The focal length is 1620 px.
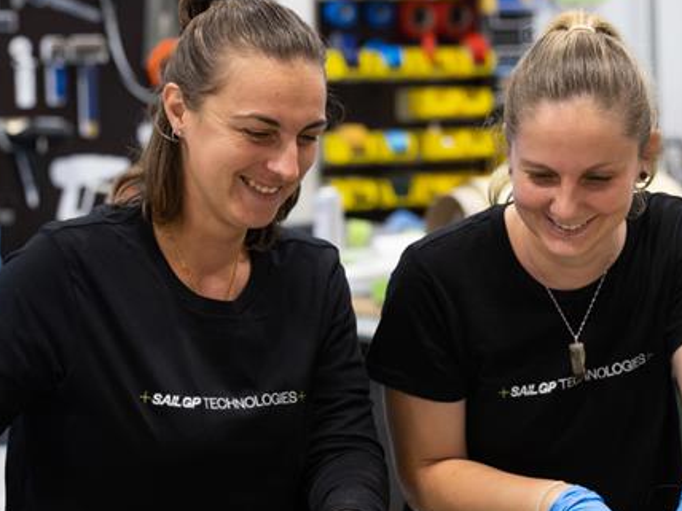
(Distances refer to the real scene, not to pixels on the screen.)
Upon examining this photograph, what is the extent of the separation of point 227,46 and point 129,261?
282mm

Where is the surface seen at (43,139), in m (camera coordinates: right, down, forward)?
(-1.06, -0.41, 5.90)

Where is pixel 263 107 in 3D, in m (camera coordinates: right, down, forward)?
(-0.09, -0.17, 1.87)

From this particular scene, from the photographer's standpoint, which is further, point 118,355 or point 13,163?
point 13,163

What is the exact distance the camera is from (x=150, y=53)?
603 cm

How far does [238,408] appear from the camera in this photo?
1939mm

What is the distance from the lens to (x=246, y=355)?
195 cm

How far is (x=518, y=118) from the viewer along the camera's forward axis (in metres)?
1.98

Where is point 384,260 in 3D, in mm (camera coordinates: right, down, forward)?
(123, 13, 4563)

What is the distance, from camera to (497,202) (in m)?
2.22

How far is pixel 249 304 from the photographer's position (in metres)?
1.97

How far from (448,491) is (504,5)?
4398mm

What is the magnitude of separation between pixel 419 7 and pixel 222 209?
174 inches

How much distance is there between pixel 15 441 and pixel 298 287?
0.40 m

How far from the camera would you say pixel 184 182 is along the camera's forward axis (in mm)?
1984

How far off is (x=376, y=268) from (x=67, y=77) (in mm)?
1948

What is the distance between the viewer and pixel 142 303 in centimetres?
194

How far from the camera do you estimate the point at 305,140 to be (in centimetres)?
193

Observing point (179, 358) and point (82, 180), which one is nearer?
point (179, 358)

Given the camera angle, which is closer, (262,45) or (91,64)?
(262,45)

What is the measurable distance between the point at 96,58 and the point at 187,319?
4154 millimetres
